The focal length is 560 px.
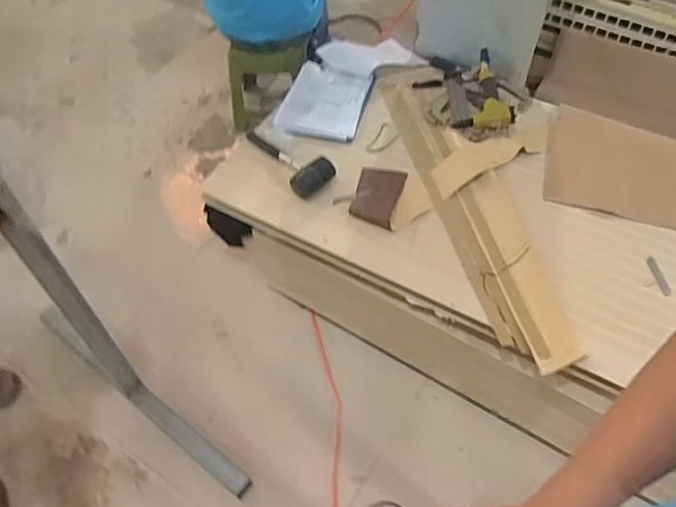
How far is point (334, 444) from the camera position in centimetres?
139.2

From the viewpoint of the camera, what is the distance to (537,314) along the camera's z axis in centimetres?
117.8

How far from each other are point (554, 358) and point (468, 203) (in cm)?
42.6

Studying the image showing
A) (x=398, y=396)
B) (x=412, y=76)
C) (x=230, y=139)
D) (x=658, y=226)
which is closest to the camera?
(x=658, y=226)

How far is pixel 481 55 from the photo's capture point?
162.7 centimetres

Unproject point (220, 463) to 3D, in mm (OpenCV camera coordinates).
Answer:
(-280, 502, 1342)

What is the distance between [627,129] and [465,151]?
1.336 feet

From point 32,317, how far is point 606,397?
1.49m

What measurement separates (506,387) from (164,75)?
5.923 feet

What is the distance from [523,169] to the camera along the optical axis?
1417 mm

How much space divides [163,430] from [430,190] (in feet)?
2.92

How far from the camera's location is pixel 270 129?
1503mm

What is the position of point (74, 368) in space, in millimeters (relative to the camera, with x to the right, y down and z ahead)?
(-712, 311, 1518)

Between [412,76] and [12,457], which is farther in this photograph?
[412,76]

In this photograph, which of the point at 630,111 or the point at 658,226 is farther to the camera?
the point at 630,111

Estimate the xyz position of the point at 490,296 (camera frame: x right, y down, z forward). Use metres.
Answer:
(0.328, 0.092, 1.209)

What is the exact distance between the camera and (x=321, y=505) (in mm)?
1298

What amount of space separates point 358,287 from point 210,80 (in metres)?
1.34

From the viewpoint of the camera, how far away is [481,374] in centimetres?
128.8

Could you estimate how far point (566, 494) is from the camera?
417 millimetres

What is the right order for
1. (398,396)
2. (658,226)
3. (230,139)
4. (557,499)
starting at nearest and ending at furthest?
(557,499)
(658,226)
(398,396)
(230,139)

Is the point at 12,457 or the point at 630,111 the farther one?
the point at 630,111

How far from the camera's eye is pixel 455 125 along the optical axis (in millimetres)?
1489
